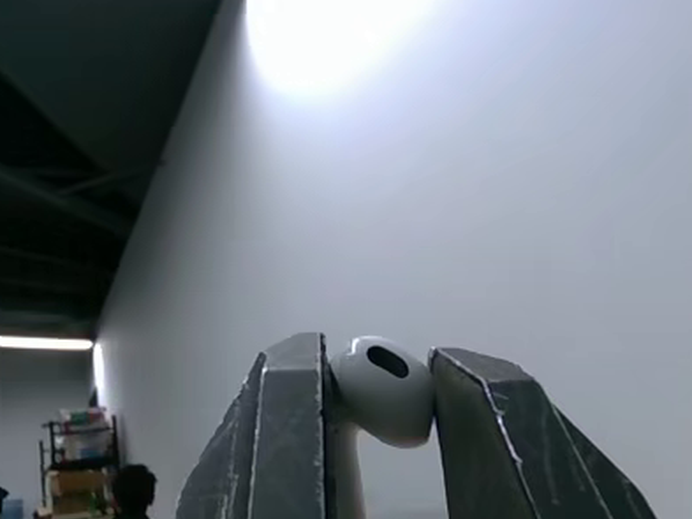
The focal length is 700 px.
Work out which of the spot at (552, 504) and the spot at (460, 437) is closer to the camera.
the spot at (552, 504)
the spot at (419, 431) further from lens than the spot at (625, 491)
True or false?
true
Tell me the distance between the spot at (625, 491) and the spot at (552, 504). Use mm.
9 millimetres
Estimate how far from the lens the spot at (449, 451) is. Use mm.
90 millimetres
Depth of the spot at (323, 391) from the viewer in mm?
80 millimetres
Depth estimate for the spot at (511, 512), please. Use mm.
66 millimetres
